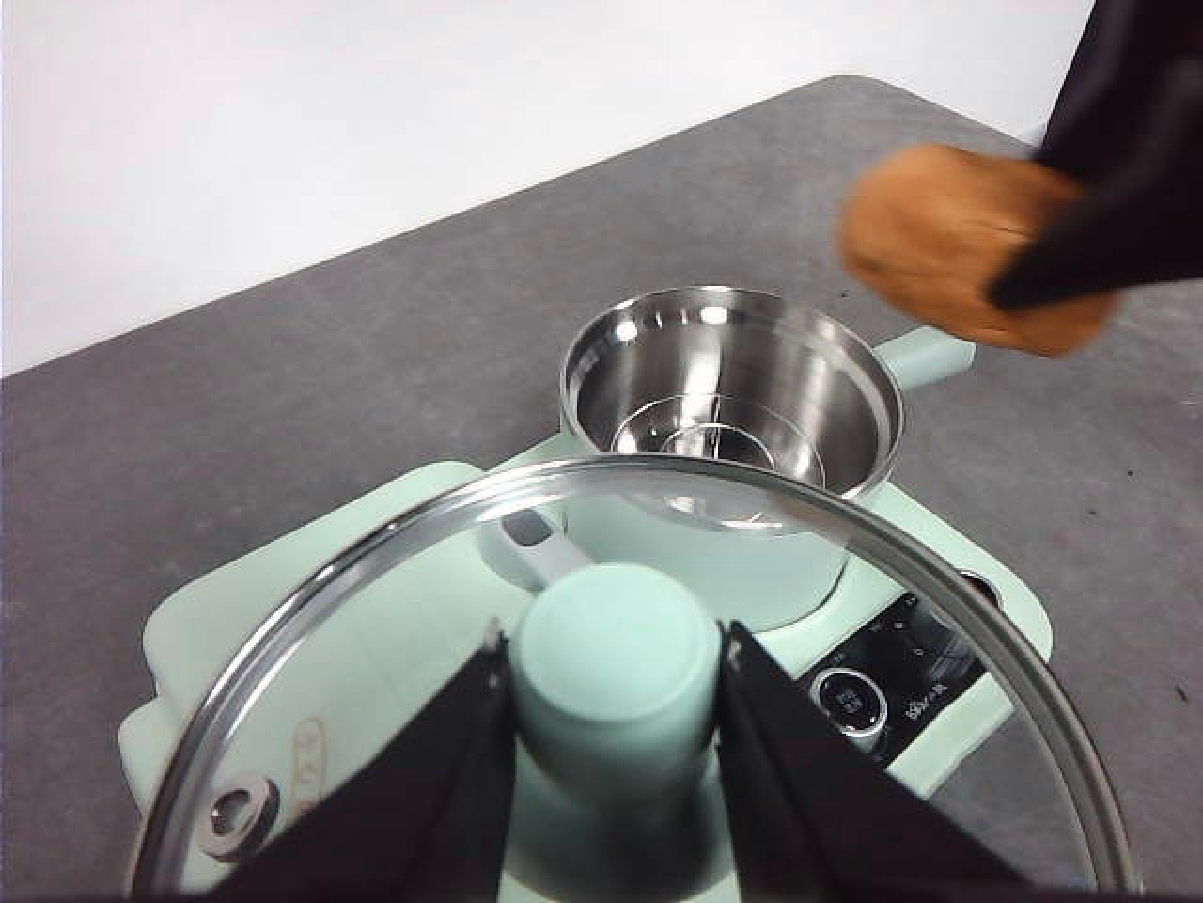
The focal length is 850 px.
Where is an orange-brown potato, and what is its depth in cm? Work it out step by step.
Location: (937, 217)
Edges: (963, 337), (999, 158)
Span in pixels = √((999 - 963)² + (337 - 158)²) = 183 px
True span ≈ 4.3 cm
Distance from the camera = focal length · true span / span in pixels = 850 · 4.3 / 183 = 20.0 cm
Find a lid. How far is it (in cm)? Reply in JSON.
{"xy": [912, 657], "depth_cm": 38.7}
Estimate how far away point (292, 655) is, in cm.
16.5
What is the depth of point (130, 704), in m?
0.418
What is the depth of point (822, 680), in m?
0.359
